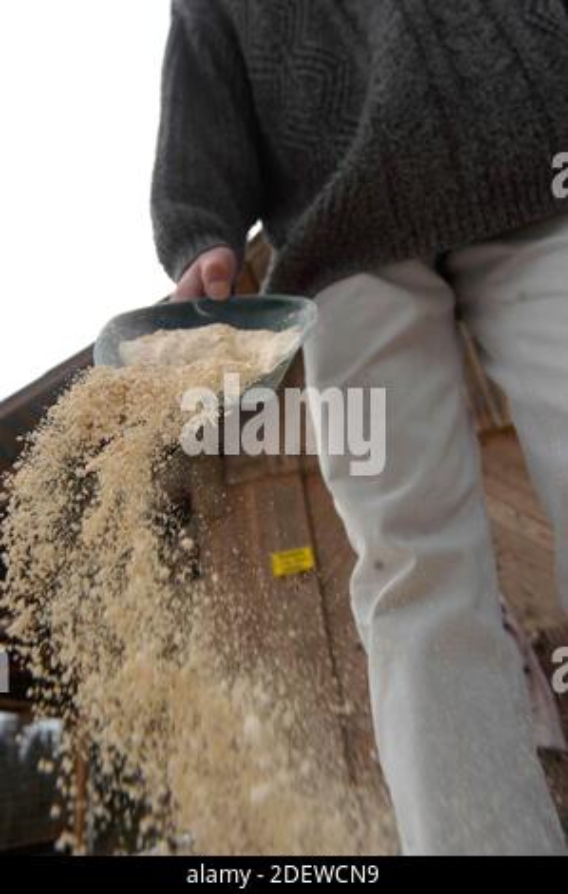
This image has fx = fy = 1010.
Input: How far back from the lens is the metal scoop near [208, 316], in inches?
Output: 41.0 inches
